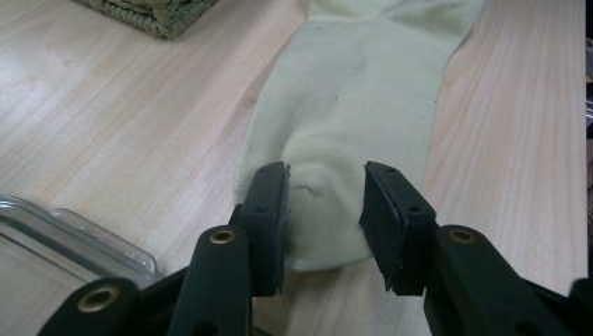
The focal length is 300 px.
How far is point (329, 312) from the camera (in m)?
0.099
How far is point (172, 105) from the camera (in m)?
0.130
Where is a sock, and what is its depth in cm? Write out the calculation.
Position in the image: (344, 112)
Endpoints: (264, 92), (428, 148)
Size in the image = sqrt((428 - 264)^2 + (148 - 92)^2) = 173 px
Actual size: about 7.6 cm
Distance from the camera = focal length * actual size / size in the image = 300 * 7.6 / 173 = 13.2 cm
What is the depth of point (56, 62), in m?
0.135
